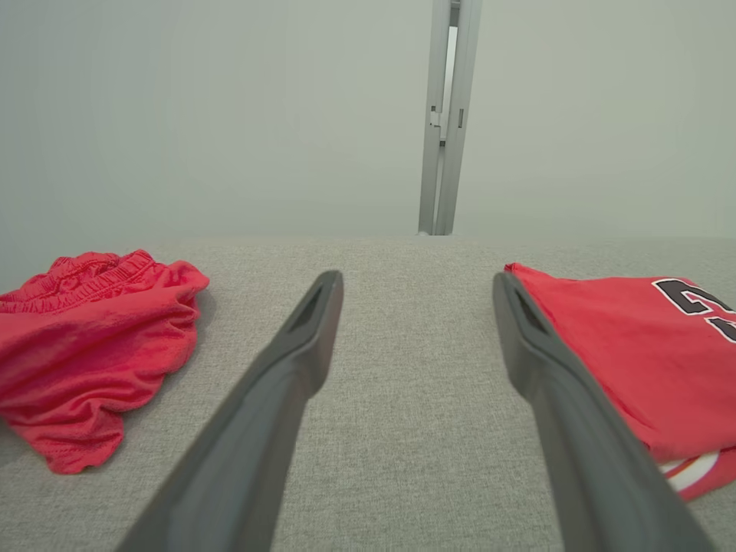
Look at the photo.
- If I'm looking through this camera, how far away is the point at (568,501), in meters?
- Depth: 0.060 m.
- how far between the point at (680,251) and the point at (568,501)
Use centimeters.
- It's about 56.9 cm.
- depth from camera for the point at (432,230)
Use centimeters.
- 82.1 cm from the camera.
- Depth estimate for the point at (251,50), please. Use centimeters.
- 64.2 cm, roughly.
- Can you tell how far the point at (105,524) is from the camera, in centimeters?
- About 19.9 cm.
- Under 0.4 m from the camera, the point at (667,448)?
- yes
